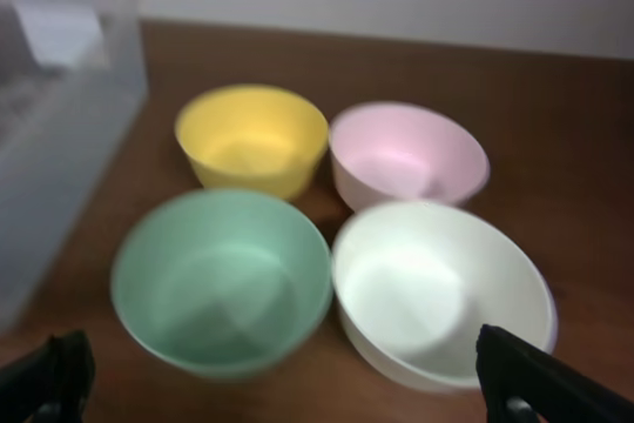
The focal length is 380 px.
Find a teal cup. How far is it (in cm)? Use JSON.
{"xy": [223, 274], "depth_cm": 26.2}
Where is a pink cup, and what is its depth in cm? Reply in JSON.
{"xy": [409, 156], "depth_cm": 35.5}
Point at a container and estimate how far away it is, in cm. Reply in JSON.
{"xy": [251, 129], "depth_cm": 36.3}
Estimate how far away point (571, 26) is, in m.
0.515
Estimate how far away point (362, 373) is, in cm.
22.2
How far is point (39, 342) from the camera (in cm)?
22.7
